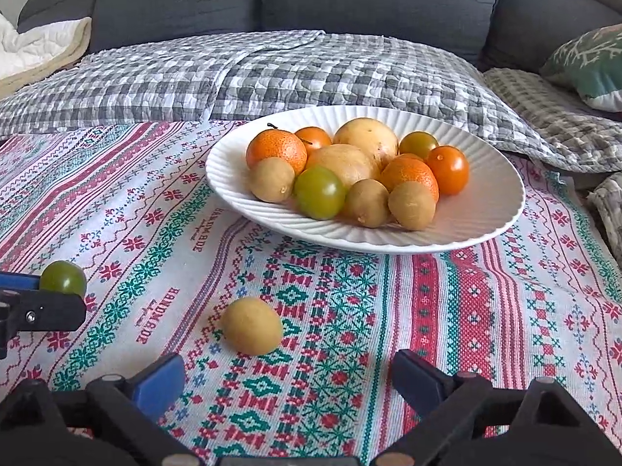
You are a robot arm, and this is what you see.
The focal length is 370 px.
Which is nearer in depth, the white ridged plate at pixel [236, 185] or the small tan fruit at pixel [251, 325]?
Answer:
The small tan fruit.
For the small tan fruit at pixel [251, 325], is its width over 1 centimetre? (Y/N)
Answer:
Y.
